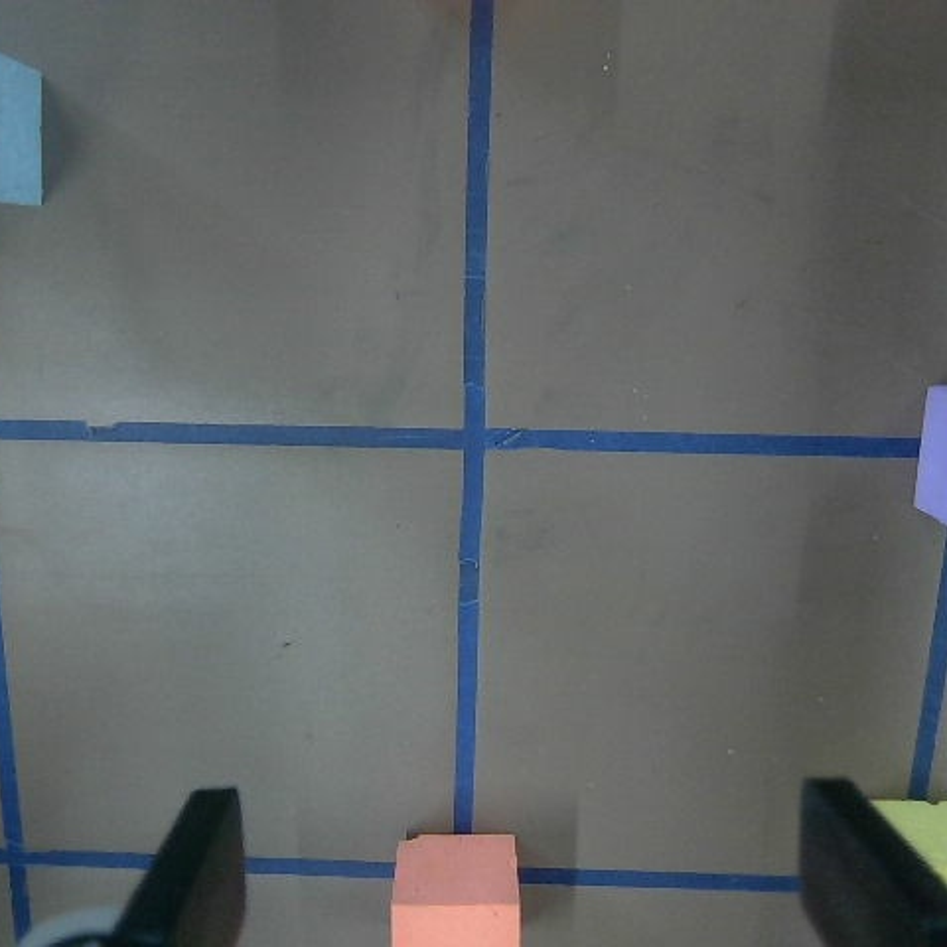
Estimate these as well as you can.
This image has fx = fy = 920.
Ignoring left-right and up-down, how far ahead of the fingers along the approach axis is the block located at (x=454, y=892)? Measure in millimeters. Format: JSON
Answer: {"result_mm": 262}
